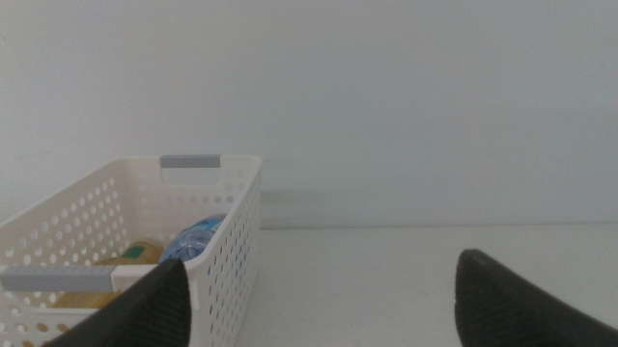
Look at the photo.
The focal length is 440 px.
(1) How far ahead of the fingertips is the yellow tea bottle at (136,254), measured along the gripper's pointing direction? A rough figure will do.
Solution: 328 mm
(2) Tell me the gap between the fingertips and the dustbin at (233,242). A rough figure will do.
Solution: 263 mm
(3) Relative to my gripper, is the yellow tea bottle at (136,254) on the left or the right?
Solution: left
